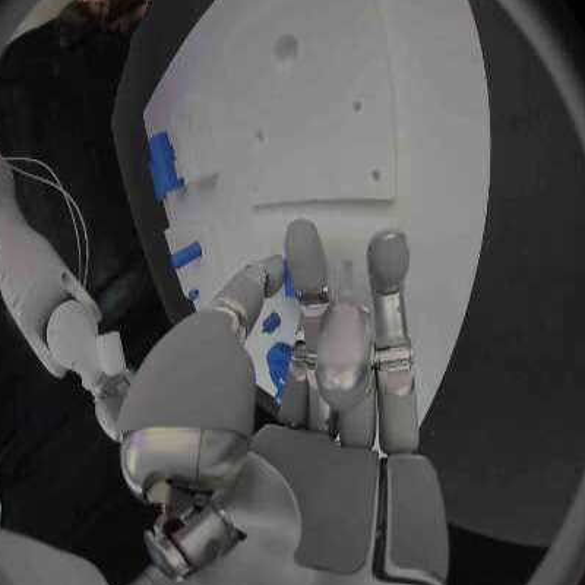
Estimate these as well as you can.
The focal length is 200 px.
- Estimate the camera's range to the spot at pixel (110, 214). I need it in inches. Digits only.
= 19.5
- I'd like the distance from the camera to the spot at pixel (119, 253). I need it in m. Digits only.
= 0.554
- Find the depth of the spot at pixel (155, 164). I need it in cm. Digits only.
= 18.5
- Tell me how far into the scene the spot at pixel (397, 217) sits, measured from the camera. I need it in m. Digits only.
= 0.106
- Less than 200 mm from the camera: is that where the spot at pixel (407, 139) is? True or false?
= true
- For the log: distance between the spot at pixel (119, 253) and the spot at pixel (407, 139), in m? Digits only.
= 0.838
